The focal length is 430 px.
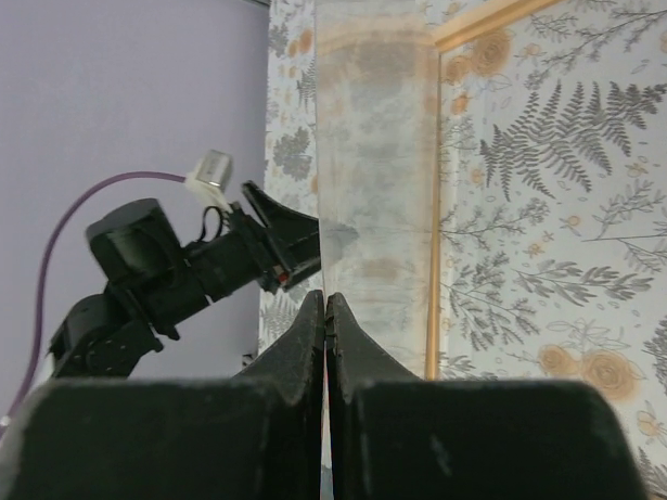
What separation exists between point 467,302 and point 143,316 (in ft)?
1.044

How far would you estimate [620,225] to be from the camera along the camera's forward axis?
1.086 feet

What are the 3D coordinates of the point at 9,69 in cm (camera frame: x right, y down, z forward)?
(-47.7, -26.5, 61.8)

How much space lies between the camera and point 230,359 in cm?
87.9

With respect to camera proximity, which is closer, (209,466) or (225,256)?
(209,466)

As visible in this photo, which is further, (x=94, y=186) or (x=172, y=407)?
(x=94, y=186)

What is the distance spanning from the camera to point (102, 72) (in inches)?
27.09

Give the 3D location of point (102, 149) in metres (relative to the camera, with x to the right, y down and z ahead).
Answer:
(-0.383, -0.167, 0.699)

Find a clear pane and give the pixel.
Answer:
(376, 153)

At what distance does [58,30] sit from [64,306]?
0.433 metres

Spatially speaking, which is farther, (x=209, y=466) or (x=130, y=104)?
(x=130, y=104)

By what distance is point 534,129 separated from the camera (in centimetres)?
38.6

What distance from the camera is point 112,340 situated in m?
0.361

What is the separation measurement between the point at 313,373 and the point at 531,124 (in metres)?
0.384

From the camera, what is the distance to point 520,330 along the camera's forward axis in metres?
0.398

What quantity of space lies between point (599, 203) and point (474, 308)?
154mm

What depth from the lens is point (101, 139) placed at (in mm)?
696

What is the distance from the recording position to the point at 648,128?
1.037 ft
